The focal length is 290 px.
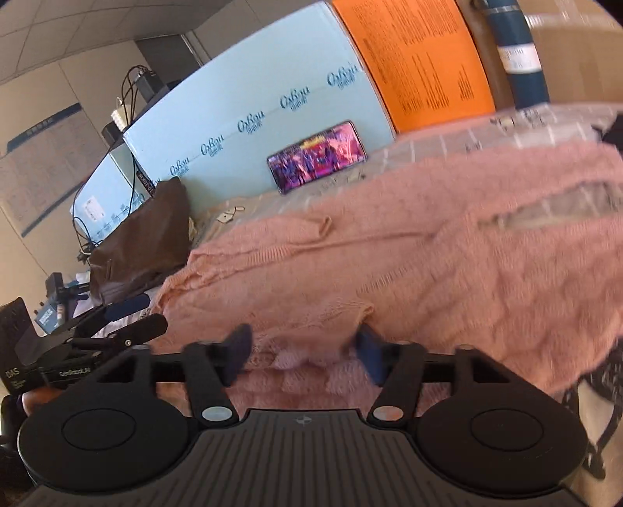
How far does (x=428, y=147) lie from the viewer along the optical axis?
35.9 centimetres

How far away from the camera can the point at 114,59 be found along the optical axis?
6.921ft

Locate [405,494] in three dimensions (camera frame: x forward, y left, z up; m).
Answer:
(0.036, -0.018, -0.040)

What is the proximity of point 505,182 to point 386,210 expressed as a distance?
114 millimetres

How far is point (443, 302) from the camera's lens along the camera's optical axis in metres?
0.15

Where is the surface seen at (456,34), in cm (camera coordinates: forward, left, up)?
(30.8, -24.5, 35.8)

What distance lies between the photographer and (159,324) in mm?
212

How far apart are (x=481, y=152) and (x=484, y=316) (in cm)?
20.0

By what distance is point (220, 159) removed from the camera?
499 mm

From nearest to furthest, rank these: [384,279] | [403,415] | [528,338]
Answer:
[403,415]
[528,338]
[384,279]

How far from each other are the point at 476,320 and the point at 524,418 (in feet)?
0.29

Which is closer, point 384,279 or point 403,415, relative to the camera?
point 403,415

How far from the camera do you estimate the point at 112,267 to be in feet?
1.51

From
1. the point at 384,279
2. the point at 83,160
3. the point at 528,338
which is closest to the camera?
the point at 528,338

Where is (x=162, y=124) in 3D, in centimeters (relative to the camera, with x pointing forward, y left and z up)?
(46.4, 26.3, 25.7)

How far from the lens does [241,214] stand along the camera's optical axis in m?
0.49

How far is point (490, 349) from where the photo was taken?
114 mm

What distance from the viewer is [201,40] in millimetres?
3196

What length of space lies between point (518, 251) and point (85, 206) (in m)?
1.00

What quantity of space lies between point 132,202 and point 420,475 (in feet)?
2.41

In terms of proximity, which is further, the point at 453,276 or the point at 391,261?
the point at 391,261

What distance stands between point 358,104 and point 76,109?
281.1 cm

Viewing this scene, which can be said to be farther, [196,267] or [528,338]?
[196,267]
